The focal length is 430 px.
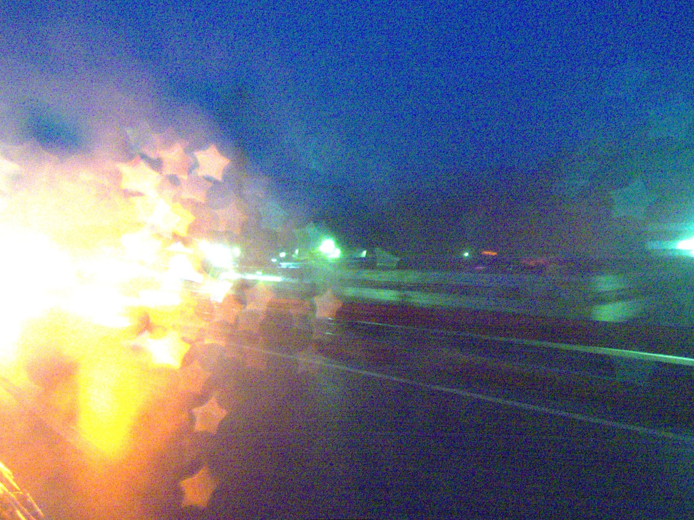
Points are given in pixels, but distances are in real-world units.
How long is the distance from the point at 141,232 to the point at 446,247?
47242 millimetres

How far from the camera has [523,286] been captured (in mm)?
37082

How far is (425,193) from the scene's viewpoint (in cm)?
2806

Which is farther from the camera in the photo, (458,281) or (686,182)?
(458,281)

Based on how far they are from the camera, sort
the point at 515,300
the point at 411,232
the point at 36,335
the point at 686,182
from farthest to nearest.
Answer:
the point at 515,300 > the point at 411,232 > the point at 686,182 > the point at 36,335

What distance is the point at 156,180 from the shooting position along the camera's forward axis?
3.15 m

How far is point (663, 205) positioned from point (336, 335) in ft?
54.3

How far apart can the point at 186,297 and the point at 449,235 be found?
75.4 feet

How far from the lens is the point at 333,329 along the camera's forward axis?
2377 cm

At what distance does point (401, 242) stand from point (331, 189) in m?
8.15

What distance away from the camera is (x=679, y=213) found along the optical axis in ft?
56.1

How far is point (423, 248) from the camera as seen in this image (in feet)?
92.1

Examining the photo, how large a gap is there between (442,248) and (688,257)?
40.9ft

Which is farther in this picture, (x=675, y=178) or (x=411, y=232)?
(x=411, y=232)

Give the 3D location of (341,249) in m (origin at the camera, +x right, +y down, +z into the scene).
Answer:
(-0.69, -1.20, 51.12)

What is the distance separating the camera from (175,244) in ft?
179

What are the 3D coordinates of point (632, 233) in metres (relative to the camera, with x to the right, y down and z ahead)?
(12.89, -1.18, 19.70)

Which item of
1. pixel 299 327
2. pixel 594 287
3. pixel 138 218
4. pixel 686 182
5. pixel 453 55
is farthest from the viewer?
pixel 138 218

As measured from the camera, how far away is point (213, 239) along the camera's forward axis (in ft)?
149

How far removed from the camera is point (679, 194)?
1835 cm

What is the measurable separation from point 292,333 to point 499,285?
23.0 metres

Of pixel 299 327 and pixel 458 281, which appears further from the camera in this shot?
pixel 458 281

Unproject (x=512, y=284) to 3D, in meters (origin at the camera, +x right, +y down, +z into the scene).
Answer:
(14.41, 2.11, 37.97)
